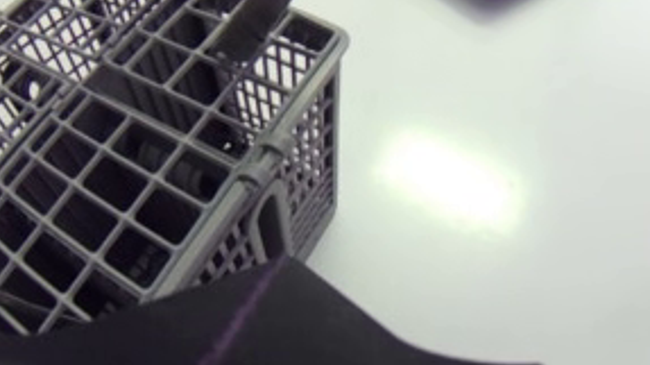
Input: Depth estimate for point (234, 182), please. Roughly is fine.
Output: 0.14 m
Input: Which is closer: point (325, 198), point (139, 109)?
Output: point (139, 109)
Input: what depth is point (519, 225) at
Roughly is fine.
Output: 0.26 m
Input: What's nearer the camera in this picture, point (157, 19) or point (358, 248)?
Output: point (157, 19)
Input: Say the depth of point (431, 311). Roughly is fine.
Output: 0.24 m
